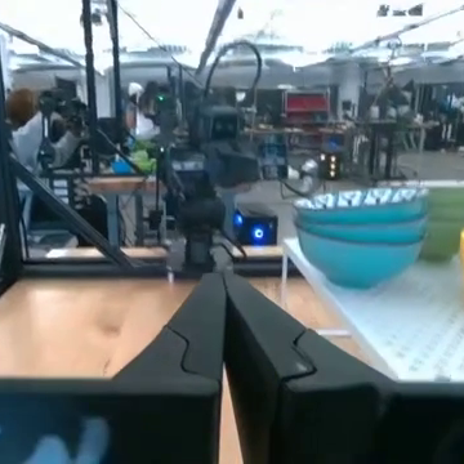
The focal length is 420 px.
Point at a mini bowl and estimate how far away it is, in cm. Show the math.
Position in the image: (397, 232)
Edges: (314, 233), (426, 229)
Size in the image = √((426 − 314)² + (233 − 229)²) = 112 px
Actual size ≈ 9.0 cm
Distance = focal length × actual size ÷ size in the image = 420 × 9.0 ÷ 112 = 33.8 cm
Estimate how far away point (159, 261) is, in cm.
89.7
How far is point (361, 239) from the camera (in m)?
0.35
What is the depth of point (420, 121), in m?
3.98
